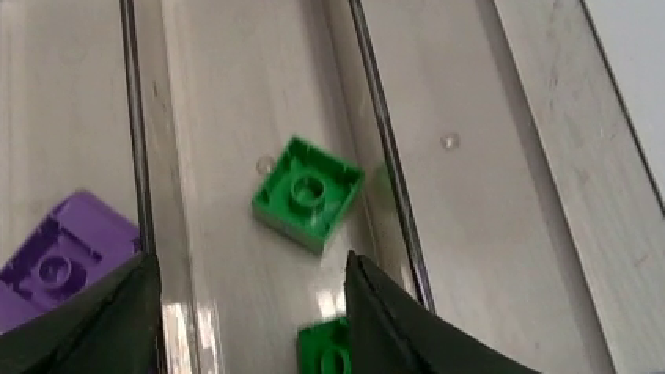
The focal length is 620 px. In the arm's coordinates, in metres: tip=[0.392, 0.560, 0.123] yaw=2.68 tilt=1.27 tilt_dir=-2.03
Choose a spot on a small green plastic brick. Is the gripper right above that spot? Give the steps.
Small green plastic brick: at (310, 190)
Where the gripper would land: (267, 334)
Error right in the picture ~ 0.018 m
Error up in the picture ~ 0.052 m
Picture right, in the arm's axes = (cos(yaw), sin(yaw)) = (cos(2.68), sin(2.68)) = (-0.895, 0.445)
Picture up, in the arm's axes = (-sin(yaw), cos(yaw)) = (-0.445, -0.895)
Move = error right * picture right + error up * picture up = 0.018 * (-0.895, 0.445) + 0.052 * (-0.445, -0.895) = (-0.039, -0.039) m
Goal = tip + move = (0.392, 0.560) + (-0.039, -0.039) = (0.353, 0.521) m
Distance to move = sqrt((-0.039)**2 + (-0.039)**2) = 0.055 m
Lined up (within 0.02 m)? 0.055 >= 0.02, so no
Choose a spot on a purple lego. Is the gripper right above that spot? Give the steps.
Purple lego: at (82, 239)
Where the gripper would land: (267, 334)
Error right in the picture ~ -0.067 m
Error up in the picture ~ 0.029 m
Picture right, in the arm's axes = (cos(yaw), sin(yaw)) = (cos(2.68), sin(2.68)) = (-0.895, 0.445)
Picture up, in the arm's axes = (-sin(yaw), cos(yaw)) = (-0.445, -0.895)
Move = error right * picture right + error up * picture up = -0.067 * (-0.895, 0.445) + 0.029 * (-0.445, -0.895) = (0.047, -0.056) m
Goal = tip + move = (0.392, 0.560) + (0.047, -0.056) = (0.439, 0.504) m
Distance to move = sqrt(0.047**2 + (-0.056)**2) = 0.073 m
Lined up (within 0.02 m)? 0.073 >= 0.02, so no
